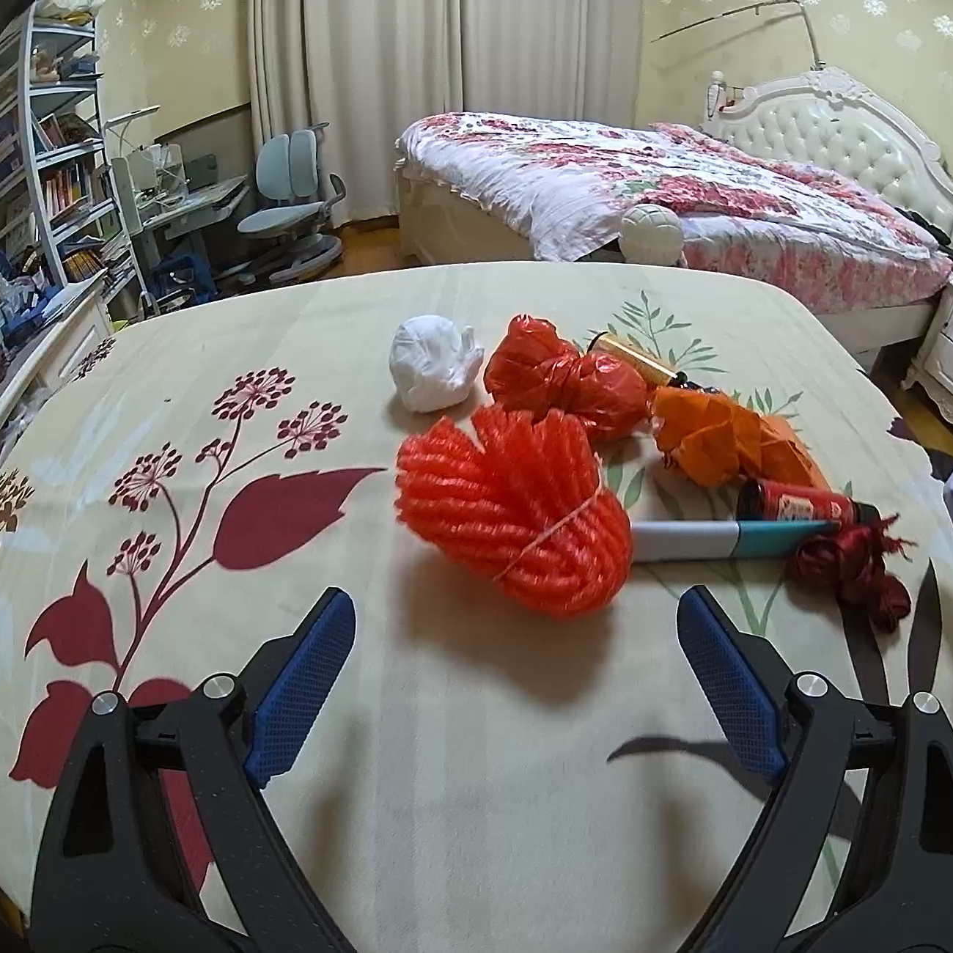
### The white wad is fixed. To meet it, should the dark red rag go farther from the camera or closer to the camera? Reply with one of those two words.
Farther

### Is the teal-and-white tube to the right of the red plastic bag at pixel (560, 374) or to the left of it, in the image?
Right

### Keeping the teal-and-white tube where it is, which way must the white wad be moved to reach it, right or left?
Right

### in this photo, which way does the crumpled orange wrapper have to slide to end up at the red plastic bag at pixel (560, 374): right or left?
Left

